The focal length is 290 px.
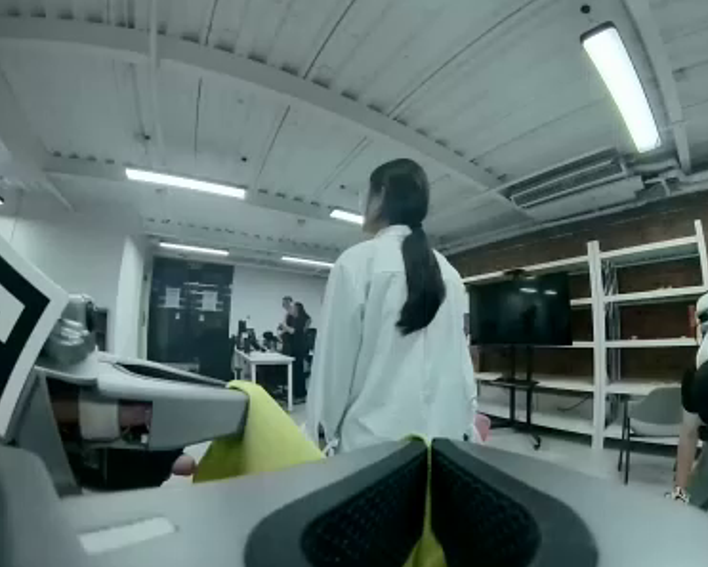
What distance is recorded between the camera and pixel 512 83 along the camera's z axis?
1.53 meters

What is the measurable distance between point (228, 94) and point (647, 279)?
156.85 inches

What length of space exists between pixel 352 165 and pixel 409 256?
2.46m

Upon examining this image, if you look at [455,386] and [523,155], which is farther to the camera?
[523,155]

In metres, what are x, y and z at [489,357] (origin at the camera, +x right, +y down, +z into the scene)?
(1.644, 0.930, 3.197)

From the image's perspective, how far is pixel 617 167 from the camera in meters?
1.70

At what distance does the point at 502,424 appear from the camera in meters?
2.58

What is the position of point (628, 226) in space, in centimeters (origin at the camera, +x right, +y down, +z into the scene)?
(271.7, -65.0, 204.0)

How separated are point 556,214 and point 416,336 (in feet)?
9.91

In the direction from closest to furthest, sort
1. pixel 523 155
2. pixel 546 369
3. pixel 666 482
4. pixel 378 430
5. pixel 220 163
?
1. pixel 378 430
2. pixel 666 482
3. pixel 523 155
4. pixel 546 369
5. pixel 220 163

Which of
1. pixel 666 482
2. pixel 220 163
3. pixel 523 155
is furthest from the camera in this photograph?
pixel 220 163

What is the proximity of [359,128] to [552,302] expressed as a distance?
7.250 ft

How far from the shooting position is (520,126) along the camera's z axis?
75.11 inches

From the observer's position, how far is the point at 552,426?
83.61 inches

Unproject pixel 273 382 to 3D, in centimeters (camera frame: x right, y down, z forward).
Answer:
(-123.2, 144.8, 425.1)

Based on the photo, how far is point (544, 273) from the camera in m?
2.45

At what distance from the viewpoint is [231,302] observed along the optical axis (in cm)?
544.3

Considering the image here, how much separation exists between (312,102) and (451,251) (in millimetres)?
3171

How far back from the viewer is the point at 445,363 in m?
0.72

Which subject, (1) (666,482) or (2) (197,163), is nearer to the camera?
(1) (666,482)

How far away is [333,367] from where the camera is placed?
0.68m

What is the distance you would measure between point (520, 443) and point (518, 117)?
9.379 feet
